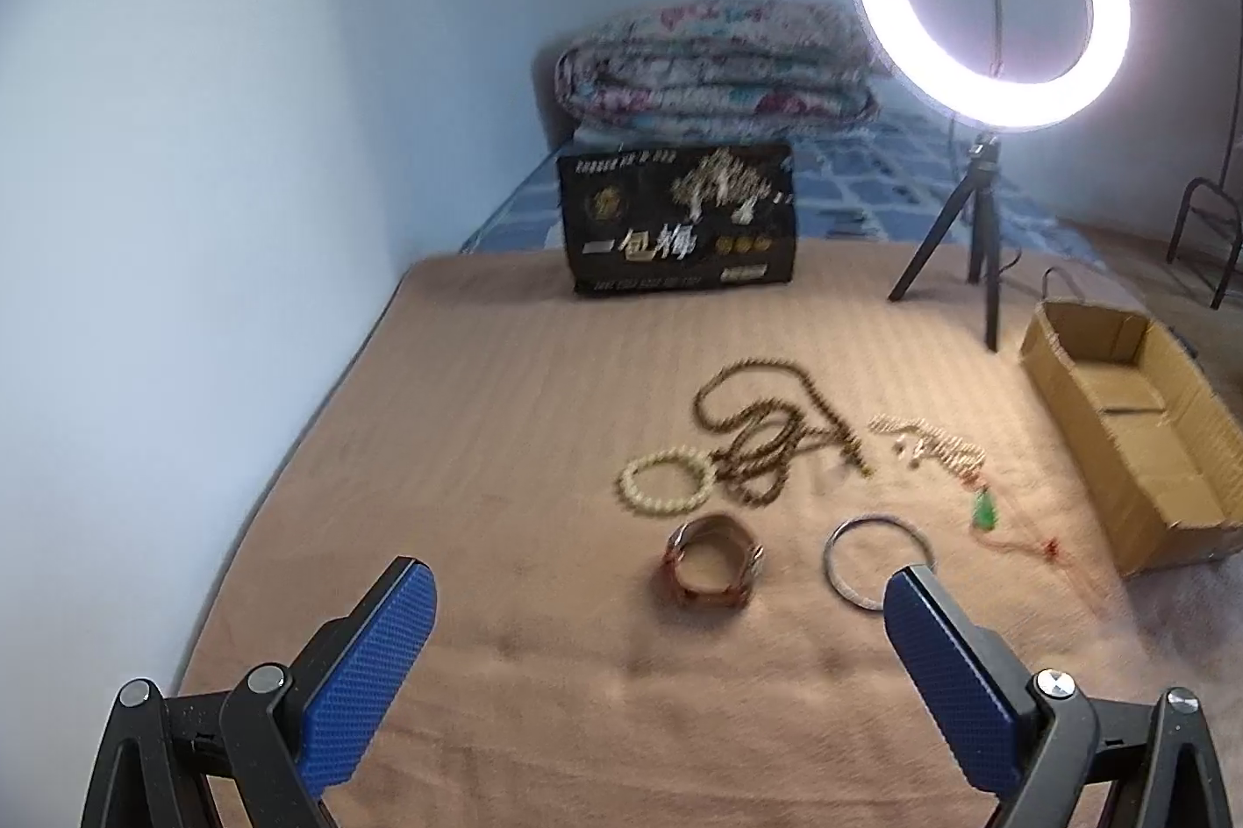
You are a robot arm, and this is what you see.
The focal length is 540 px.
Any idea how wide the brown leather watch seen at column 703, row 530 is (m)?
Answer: 0.058 meters
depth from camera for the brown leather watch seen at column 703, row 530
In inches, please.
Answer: 13.0 inches
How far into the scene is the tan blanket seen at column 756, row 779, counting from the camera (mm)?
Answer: 220 millimeters
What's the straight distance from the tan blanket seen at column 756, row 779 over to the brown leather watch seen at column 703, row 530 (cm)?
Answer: 15.7 centimeters
